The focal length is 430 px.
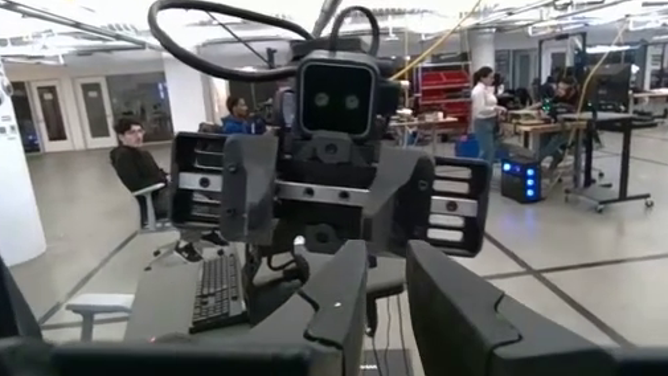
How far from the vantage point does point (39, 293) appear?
3.197 meters

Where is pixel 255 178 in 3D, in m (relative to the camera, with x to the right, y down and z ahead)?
(-0.039, -0.005, 0.215)

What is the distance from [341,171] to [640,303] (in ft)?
10.788

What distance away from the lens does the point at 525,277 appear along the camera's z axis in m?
3.244

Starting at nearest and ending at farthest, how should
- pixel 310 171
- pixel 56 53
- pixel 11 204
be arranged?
pixel 310 171, pixel 11 204, pixel 56 53

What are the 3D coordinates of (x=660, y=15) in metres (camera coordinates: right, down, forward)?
(4.204, -2.221, 5.345)

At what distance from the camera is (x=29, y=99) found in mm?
5011

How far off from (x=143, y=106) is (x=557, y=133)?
5.080 metres

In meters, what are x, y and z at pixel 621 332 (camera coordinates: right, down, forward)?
(1.686, 0.851, 2.471)

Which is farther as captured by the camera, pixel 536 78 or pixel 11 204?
pixel 536 78

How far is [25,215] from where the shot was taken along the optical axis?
377.9 centimetres

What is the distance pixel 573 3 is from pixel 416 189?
20.889 feet

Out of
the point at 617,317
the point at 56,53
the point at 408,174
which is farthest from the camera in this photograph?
the point at 56,53

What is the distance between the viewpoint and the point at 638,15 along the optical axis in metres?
5.343

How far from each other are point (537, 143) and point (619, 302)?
2885mm

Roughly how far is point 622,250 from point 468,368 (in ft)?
13.821

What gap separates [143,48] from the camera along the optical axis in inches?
200.39

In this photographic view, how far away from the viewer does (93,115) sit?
5.196 meters

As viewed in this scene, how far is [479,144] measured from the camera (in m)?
5.723

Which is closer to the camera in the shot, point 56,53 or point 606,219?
point 606,219

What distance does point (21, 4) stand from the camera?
149.67 inches

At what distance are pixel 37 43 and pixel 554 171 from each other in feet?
20.354

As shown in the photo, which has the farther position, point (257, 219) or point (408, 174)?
point (408, 174)
